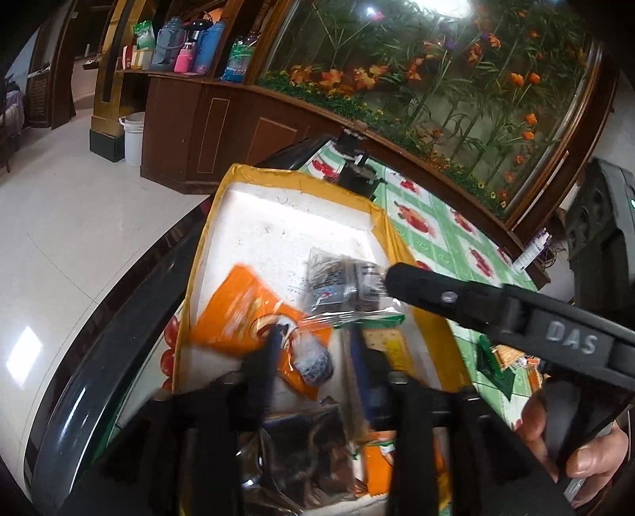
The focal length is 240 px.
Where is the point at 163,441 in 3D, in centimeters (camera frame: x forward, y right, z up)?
(4.6, -4.3, -5.0)

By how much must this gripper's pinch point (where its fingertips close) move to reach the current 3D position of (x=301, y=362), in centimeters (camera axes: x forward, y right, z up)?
(1.0, -0.8, -2.4)

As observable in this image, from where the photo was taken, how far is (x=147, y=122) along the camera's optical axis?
1.032 meters

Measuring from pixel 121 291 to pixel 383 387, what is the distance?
0.183 metres

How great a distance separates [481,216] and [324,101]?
3.728ft

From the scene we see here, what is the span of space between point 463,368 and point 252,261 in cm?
19.1

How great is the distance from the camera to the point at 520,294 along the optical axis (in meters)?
0.056

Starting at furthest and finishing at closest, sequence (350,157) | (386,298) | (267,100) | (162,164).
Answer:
(162,164)
(267,100)
(350,157)
(386,298)

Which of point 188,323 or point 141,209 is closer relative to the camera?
point 188,323

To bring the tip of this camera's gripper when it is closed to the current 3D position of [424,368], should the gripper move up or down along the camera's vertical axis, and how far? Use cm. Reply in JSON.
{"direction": "down", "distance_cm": 4.9}

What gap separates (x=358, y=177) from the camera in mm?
313

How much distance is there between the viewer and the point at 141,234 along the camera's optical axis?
3.360 feet

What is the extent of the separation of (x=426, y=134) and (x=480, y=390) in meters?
1.322

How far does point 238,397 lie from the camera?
0.074 meters

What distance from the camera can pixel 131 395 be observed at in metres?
0.093

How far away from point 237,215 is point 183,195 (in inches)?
55.36

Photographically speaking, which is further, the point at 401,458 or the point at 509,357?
the point at 509,357

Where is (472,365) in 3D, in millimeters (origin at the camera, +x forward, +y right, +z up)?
(228, 187, -118)

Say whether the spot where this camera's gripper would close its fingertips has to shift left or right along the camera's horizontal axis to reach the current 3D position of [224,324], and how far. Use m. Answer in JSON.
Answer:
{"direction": "left", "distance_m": 0.054}

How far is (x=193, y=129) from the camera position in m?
1.060

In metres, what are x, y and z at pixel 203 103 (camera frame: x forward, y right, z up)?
(0.978, -0.595, 0.864)

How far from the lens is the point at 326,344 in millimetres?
158

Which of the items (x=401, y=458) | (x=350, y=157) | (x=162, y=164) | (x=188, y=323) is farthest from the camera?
(x=162, y=164)

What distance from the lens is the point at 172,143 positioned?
3.687ft

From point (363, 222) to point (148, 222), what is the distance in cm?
127.1

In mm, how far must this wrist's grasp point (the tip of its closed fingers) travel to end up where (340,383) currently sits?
45
